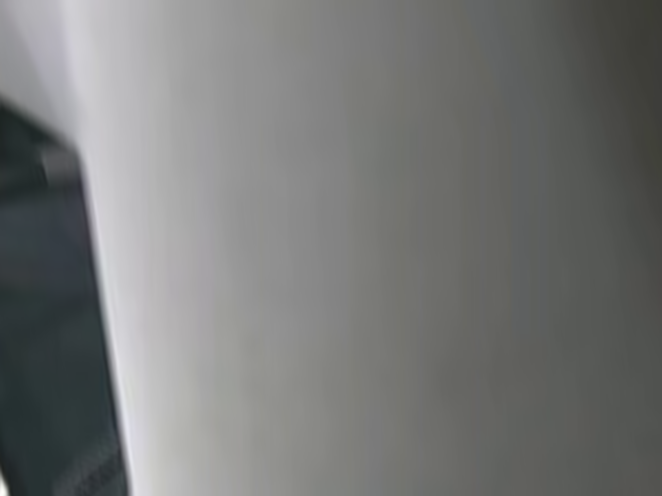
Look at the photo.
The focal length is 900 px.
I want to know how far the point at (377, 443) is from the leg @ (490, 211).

15 millimeters

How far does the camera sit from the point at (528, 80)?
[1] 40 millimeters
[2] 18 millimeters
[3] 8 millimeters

[1]

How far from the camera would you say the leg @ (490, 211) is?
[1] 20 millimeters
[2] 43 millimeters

[2]

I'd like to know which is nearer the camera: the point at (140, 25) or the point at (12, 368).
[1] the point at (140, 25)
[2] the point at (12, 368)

[1]

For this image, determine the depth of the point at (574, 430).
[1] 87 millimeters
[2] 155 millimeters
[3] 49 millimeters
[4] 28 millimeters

[3]

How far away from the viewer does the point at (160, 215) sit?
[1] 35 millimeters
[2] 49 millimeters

[2]

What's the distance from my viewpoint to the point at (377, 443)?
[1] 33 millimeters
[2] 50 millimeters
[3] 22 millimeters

[2]

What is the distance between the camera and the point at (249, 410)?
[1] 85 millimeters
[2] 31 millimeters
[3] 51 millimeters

[3]

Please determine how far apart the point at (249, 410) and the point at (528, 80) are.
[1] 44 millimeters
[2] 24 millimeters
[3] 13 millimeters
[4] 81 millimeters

[2]

